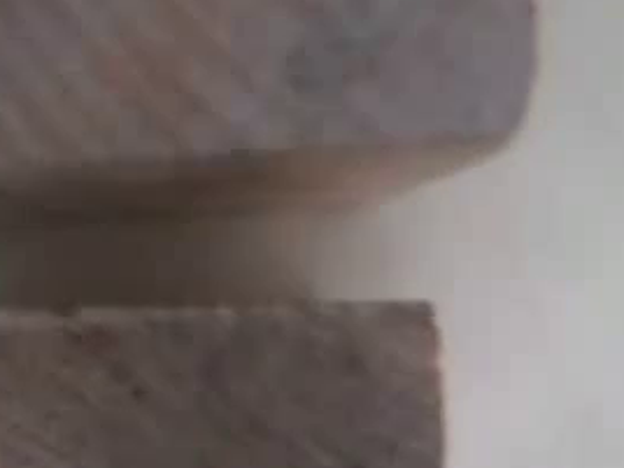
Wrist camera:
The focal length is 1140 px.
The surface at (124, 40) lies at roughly 7.0 cm from the camera.
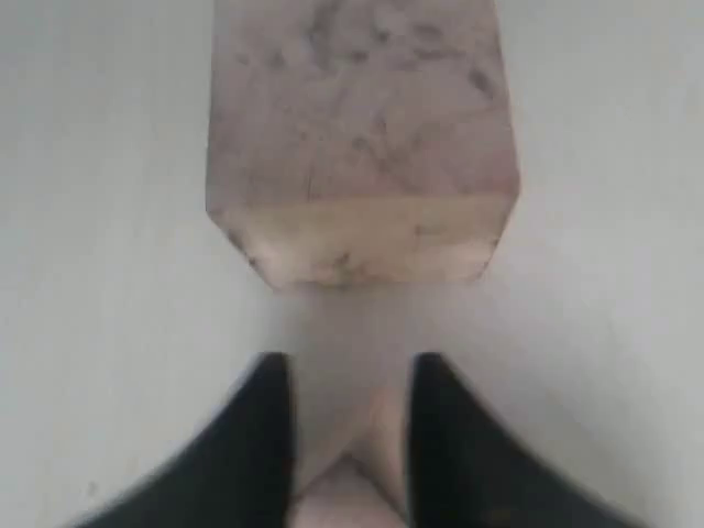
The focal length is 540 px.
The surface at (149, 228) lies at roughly 20.9 cm from the camera.
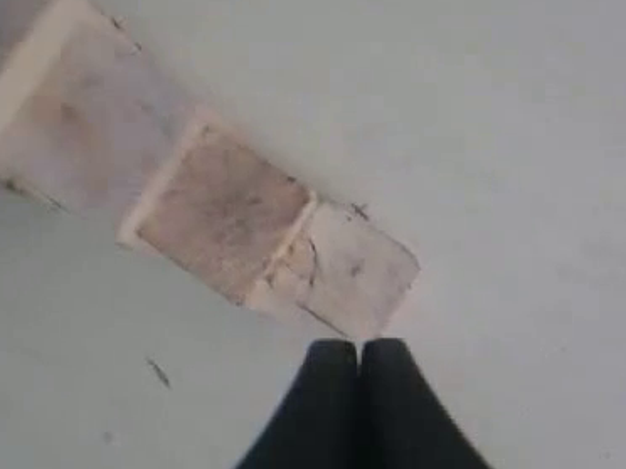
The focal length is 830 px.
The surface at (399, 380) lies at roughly 10.3 cm from the camera.
